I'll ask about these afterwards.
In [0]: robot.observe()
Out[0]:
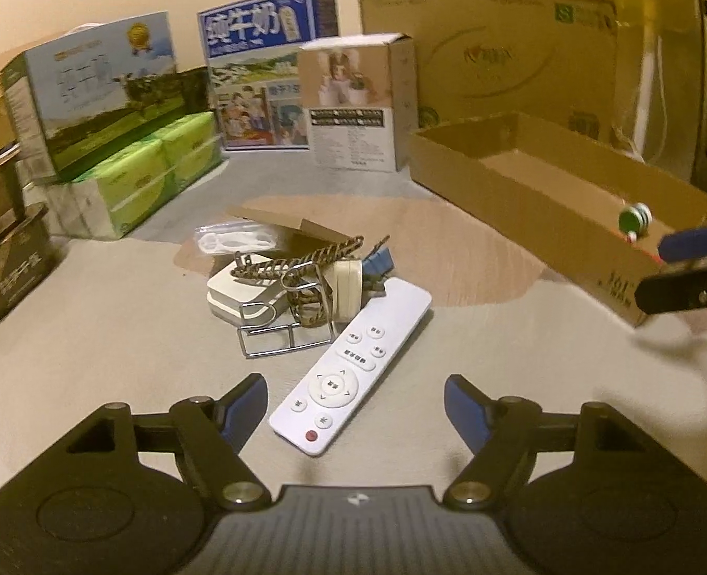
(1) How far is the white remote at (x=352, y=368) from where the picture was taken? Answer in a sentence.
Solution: The white remote at (x=352, y=368) sits about 24.3 centimetres away.
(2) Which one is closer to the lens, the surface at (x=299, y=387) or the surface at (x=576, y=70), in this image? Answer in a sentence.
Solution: The nearer one is the surface at (x=299, y=387).
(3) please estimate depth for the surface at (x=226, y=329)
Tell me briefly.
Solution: 30.3 centimetres.
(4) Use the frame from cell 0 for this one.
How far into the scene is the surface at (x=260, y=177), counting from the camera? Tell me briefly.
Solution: Roughly 54.2 centimetres from the viewpoint.
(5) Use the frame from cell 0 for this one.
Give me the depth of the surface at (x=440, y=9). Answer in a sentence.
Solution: It's 45.4 centimetres away.
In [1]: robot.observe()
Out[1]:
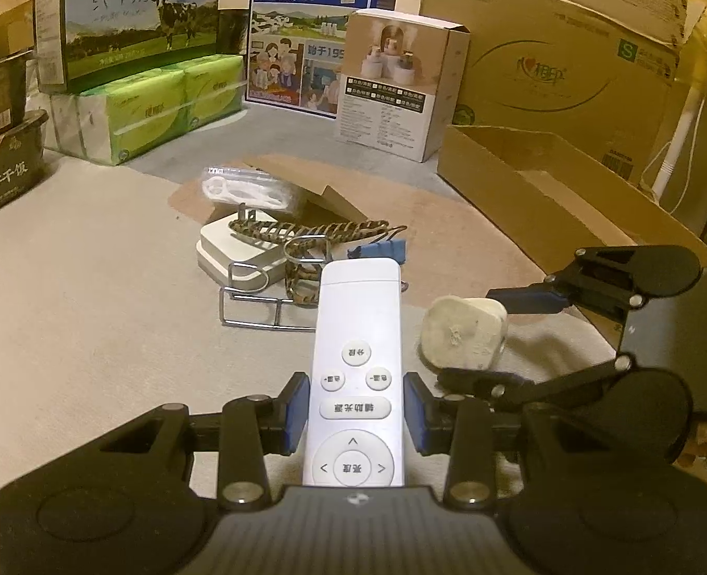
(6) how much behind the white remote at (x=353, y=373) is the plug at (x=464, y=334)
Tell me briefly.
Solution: Approximately 6.6 centimetres.
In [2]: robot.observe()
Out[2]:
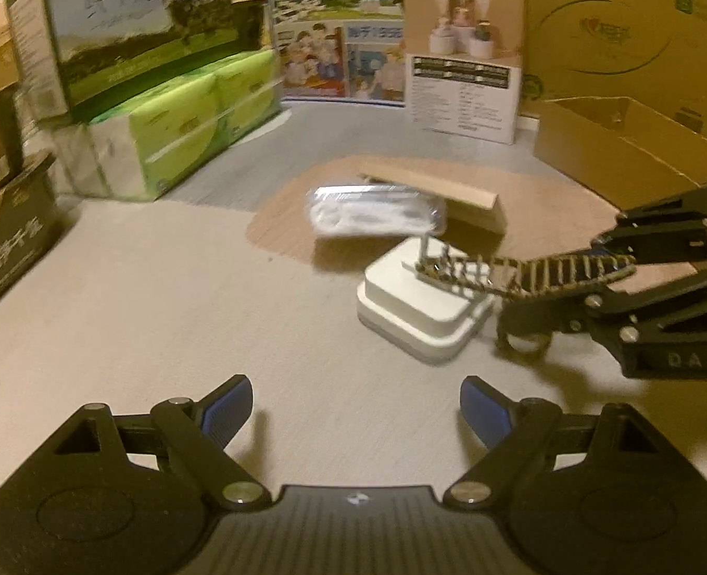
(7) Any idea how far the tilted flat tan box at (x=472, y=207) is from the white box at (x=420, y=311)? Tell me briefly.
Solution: Best guess: 7.8 centimetres.
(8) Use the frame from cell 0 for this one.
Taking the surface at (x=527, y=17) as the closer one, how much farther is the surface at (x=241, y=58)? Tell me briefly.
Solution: About 13.0 centimetres further away.
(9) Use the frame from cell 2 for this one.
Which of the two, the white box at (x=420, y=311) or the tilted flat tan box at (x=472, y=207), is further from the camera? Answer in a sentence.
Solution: The tilted flat tan box lies farther out.
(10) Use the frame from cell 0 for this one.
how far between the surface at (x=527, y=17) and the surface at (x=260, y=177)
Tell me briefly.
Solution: Straight line: 46.3 centimetres.
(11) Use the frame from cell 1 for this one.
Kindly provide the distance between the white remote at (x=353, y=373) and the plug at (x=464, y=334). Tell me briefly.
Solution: Estimated: 9.2 centimetres.
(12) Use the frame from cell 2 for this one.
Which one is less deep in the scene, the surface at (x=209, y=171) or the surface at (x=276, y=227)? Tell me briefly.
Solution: The surface at (x=276, y=227), I think.
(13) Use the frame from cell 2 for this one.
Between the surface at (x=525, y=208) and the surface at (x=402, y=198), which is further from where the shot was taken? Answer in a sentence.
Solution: That's the surface at (x=525, y=208).
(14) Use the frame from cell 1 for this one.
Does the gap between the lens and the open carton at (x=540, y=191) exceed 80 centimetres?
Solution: No
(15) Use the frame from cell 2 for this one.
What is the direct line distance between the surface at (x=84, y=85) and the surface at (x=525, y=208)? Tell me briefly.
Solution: Roughly 42.3 centimetres.
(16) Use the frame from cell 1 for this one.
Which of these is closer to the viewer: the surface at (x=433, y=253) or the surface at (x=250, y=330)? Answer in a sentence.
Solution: That's the surface at (x=250, y=330).
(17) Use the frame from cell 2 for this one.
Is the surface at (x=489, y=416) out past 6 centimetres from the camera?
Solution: Yes
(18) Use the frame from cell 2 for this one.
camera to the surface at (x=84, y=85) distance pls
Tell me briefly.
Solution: 26.8 centimetres or so.
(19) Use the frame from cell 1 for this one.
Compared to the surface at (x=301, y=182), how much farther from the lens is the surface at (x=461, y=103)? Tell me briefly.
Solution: Just about 24.9 centimetres.
